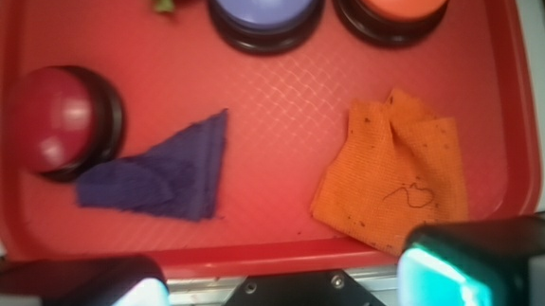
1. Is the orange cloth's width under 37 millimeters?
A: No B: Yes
A
